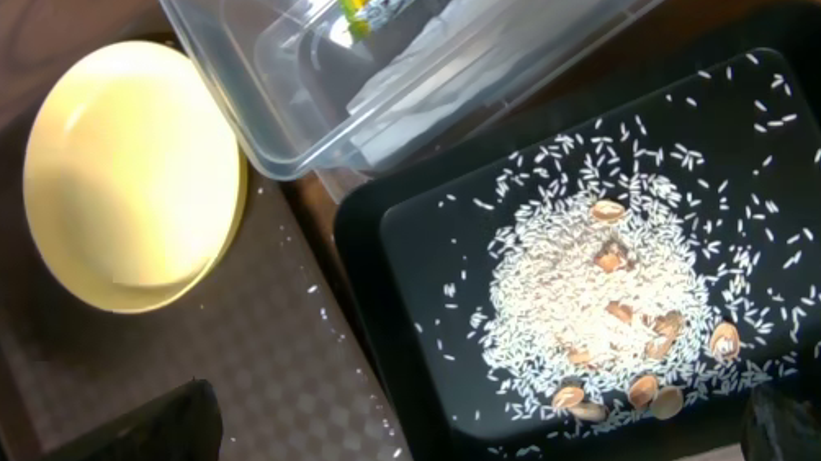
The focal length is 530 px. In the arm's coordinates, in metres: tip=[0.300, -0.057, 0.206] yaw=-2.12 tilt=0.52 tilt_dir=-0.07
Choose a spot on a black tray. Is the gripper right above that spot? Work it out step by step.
Black tray: pixel (794, 40)
Where the gripper would land: (572, 308)
Gap right in the picture ~ 0.111 m
Gap up in the picture ~ 0.139 m
Picture right, in the arm's axes = (cos(yaw), sin(yaw)) = (cos(-2.12), sin(-2.12)) = (-0.522, -0.853)
Picture up, in the arm's axes = (-sin(yaw), cos(yaw)) = (0.853, -0.522)
Move = gap right * picture right + gap up * picture up = 0.111 * (-0.522, -0.853) + 0.139 * (0.853, -0.522) = (0.061, -0.167) m
Goal = tip + move = (0.300, -0.057) + (0.061, -0.167) = (0.361, -0.224) m
Length of the move = sqrt(0.061**2 + (-0.167)**2) = 0.178 m
Lined up (within 0.02 m)? 0.178 >= 0.02, so no
